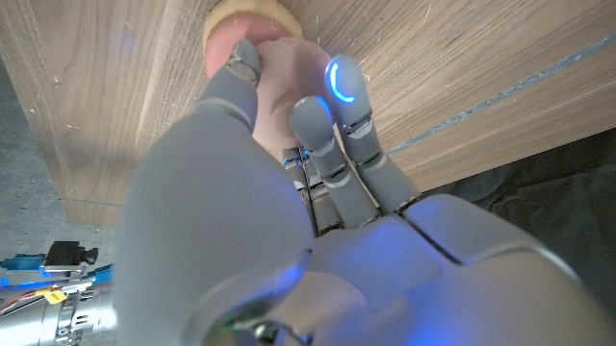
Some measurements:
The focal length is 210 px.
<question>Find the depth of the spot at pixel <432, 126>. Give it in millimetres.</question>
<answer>328mm</answer>
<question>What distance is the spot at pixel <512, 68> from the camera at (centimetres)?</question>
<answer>24.4cm</answer>
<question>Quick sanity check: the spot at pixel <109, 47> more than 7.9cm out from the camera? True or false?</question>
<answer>True</answer>
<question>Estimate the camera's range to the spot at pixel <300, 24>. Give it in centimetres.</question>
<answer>18.6cm</answer>
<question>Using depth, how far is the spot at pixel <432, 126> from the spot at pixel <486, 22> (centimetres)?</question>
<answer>14.8cm</answer>
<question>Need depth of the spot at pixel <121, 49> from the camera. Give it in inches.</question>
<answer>7.7in</answer>
